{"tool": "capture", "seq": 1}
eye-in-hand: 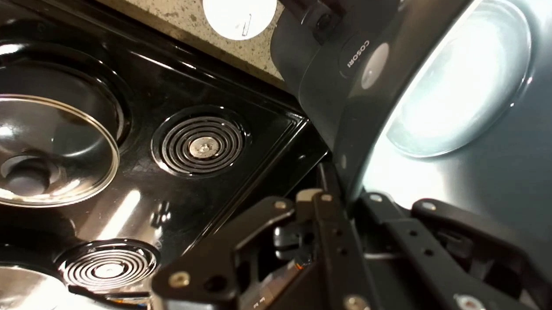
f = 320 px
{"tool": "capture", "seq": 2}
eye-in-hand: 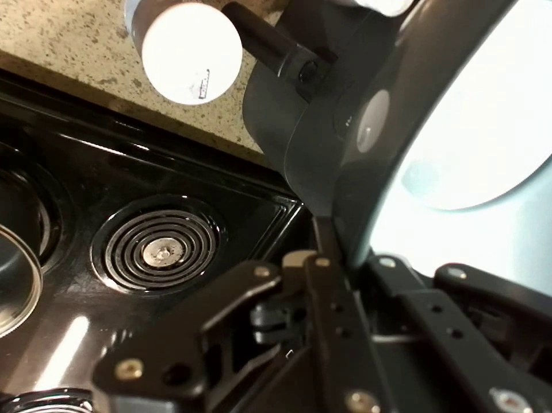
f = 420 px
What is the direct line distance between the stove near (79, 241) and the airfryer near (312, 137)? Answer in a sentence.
Measured in 3D, the distance from the stove near (79, 241) to the airfryer near (312, 137) is 330 mm.

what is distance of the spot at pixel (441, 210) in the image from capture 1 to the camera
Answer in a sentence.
The spot at pixel (441, 210) in the image from capture 1 is at a depth of 118 mm.

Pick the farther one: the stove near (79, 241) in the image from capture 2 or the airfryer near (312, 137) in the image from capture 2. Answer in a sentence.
Of the two, the stove near (79, 241) in the image from capture 2 and the airfryer near (312, 137) in the image from capture 2, the farther is the stove.

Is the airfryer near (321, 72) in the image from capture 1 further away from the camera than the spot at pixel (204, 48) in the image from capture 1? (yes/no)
No.

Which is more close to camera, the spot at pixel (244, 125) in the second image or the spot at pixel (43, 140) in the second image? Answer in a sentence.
Looking at the spot at pixel (244, 125) in the second image and the spot at pixel (43, 140) in the second image, what sits nearer the lens is the spot at pixel (43, 140) in the second image.

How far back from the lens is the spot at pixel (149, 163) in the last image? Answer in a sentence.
From where the picture was taken, the spot at pixel (149, 163) in the last image is about 501 mm away.

